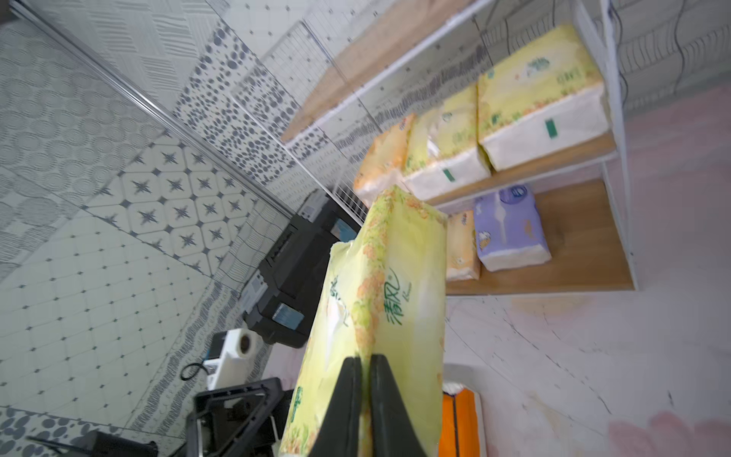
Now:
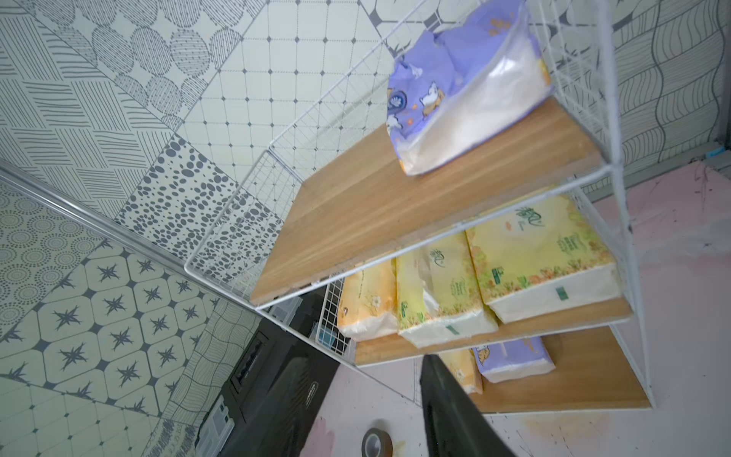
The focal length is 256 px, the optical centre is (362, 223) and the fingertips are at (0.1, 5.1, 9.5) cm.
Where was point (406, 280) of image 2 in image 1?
[415, 141]
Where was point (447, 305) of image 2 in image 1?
[446, 151]
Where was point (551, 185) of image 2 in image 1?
out of view
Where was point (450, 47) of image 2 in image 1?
out of view
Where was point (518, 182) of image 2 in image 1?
out of view
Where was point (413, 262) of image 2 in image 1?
[425, 125]
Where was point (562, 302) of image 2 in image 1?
[551, 142]
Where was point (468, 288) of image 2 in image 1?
[468, 135]
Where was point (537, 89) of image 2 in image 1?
out of view
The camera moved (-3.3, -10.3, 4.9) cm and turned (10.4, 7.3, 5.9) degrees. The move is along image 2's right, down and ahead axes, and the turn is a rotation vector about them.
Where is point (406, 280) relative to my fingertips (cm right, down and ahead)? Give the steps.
Same point in image 1: (415, 141)
Lens distortion: small, but non-square pixels can throw off triangulation
Depth by eye ~ 29.3 cm
Right of the camera ~ 5.1 cm
Down from the camera ~ 6.1 cm
Offset = (right, down, depth) - fingertips = (5.1, 6.1, 29.3) - (0.1, 5.1, 9.5) = (5.0, 1.0, 19.8) cm
Between the fingers? no
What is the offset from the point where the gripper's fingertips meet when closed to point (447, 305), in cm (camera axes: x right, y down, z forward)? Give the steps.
Same point in image 1: (446, 151)
Lens distortion: small, but non-square pixels can throw off triangulation
Depth by eye ~ 24.8 cm
Right of the camera ~ 8.3 cm
Down from the camera ~ 7.5 cm
Offset = (right, down, depth) - fingertips = (8.3, 7.5, 24.8) - (0.1, 5.1, 9.5) = (8.2, 2.4, 15.3) cm
Between the fingers? no
